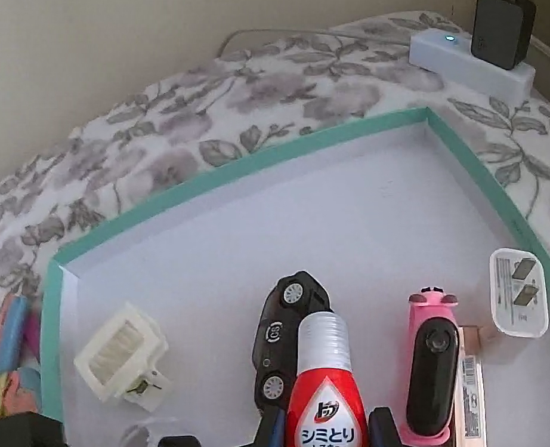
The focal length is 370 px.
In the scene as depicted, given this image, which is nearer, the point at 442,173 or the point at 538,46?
the point at 442,173

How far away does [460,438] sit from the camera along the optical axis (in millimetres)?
117

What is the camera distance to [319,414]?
0.332ft

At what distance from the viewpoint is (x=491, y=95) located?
278 millimetres

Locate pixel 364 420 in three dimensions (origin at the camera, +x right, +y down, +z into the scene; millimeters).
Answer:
(28, 62, 102)

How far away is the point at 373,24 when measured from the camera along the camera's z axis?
1.319ft

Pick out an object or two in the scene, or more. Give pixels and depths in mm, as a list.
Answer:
- red bottle (325, 419): 99 mm

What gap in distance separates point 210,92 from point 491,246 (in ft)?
0.997

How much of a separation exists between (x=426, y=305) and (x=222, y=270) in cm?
13.0

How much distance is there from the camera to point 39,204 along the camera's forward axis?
0.355 m

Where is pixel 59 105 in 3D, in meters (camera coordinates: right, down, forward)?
(-0.301, -0.184, 0.438)

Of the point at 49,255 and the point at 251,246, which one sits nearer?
the point at 251,246

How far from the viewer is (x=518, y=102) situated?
0.868ft

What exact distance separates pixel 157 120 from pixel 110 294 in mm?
202

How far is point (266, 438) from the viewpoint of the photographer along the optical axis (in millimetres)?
89

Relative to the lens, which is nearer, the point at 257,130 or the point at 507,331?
the point at 507,331

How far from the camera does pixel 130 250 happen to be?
25.8cm

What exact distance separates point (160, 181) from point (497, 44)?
30.2cm
